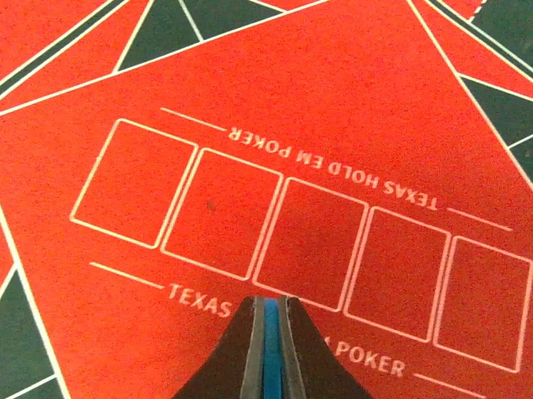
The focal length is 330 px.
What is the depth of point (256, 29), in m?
0.149
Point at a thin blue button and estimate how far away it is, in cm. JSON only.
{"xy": [271, 349], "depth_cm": 8.1}
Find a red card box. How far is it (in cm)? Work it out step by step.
Position in the image: (308, 241)
Edge pixels: (268, 228), (354, 258)
Apparent size = sqrt((354 - 268)**2 + (258 - 228)**2) = 91 px
True size ~ 3.7 cm
Depth = focal length * true size / apparent size = 330 * 3.7 / 91 = 13.4 cm
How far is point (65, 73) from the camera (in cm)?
13.6
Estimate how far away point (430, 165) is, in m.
0.141
